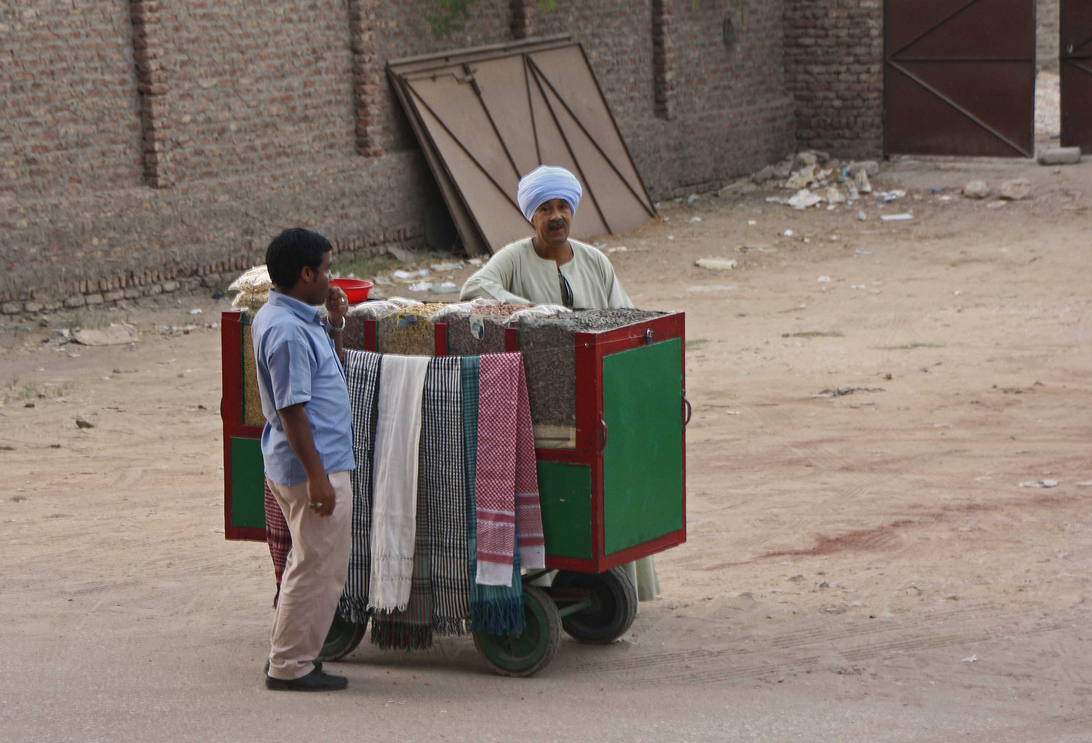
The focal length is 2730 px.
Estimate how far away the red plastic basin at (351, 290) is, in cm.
913.3
